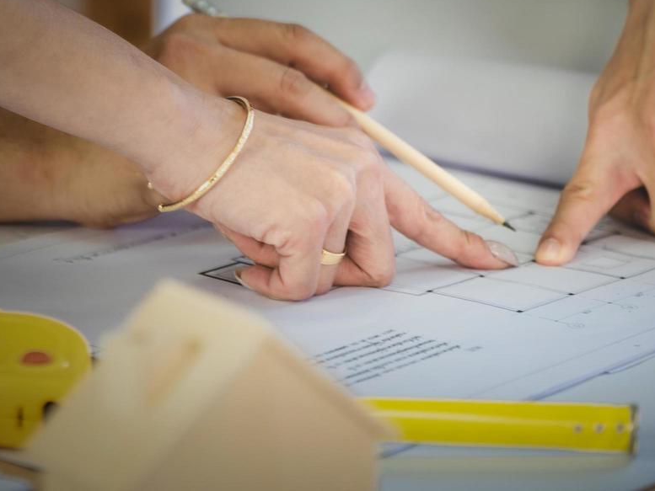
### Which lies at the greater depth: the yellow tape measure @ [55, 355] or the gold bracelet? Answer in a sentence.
My answer is the gold bracelet.

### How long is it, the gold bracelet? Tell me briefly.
61 mm or so.

